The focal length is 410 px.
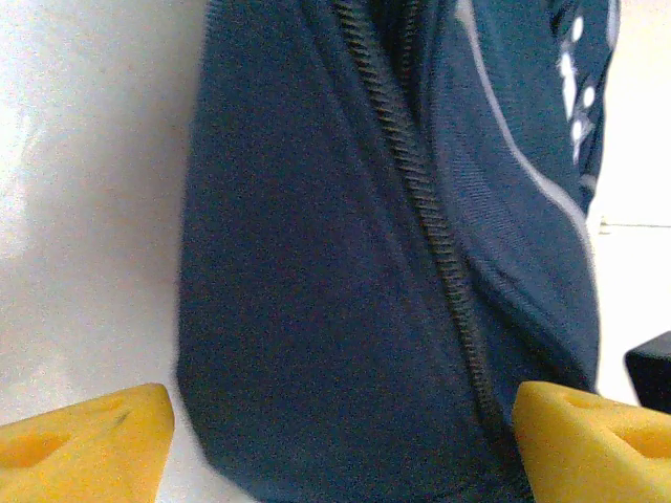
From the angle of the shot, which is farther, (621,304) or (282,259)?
(621,304)

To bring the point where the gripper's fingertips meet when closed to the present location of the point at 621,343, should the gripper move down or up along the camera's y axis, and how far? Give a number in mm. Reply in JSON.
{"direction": "down", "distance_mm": 126}

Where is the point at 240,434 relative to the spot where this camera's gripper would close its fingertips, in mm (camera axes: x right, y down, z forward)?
(-24, 8, 1)

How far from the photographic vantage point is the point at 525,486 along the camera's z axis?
9.0 cm

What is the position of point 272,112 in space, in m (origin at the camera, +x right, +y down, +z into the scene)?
(-0.012, -0.026, 0.078)

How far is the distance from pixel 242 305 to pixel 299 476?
43 millimetres

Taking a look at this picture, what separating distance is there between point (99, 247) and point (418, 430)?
99 mm

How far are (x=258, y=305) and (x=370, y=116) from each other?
0.044 m

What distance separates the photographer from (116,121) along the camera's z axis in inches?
4.65

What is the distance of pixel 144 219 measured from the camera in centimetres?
12.7

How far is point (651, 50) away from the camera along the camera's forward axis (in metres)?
0.449

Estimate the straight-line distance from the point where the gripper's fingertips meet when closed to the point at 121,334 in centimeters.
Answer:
7.5

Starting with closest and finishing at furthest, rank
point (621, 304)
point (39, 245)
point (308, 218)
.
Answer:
point (308, 218) < point (39, 245) < point (621, 304)

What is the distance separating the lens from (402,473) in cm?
9.0

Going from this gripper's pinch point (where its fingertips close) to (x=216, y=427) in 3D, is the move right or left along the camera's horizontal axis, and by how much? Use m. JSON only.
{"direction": "left", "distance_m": 0.030}

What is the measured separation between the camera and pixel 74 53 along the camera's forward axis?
0.357 feet

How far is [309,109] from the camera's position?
0.076m

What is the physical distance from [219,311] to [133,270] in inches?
2.10

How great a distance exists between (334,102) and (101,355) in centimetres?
10.2

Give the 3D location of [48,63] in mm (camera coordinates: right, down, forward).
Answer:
(-74, -48, 105)

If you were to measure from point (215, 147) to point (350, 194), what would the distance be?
2.9cm

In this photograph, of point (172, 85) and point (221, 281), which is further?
point (172, 85)

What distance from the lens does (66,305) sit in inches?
4.45

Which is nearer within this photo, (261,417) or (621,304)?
(261,417)

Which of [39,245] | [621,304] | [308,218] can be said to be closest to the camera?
[308,218]

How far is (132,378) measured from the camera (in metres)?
0.129

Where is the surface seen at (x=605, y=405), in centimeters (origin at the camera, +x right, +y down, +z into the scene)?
(5.1, 2.9, 7.7)
